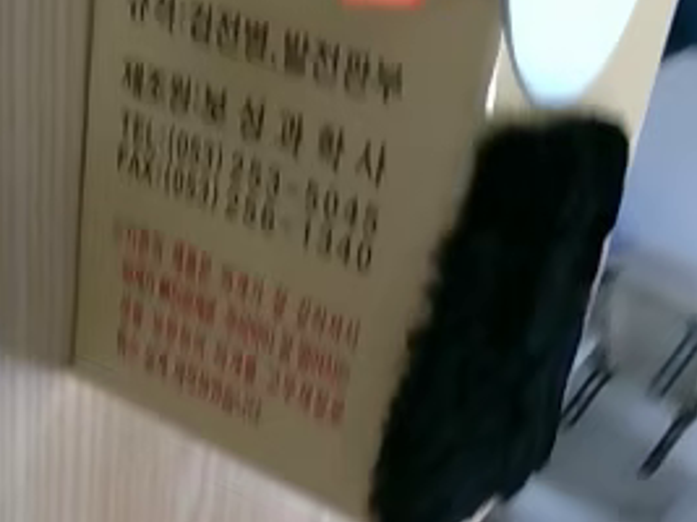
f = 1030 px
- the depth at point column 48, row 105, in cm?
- roughly 24.8 cm
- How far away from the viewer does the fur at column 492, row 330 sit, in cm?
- roughly 20.9 cm
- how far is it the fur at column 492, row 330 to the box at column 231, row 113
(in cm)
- roughly 7.2 cm
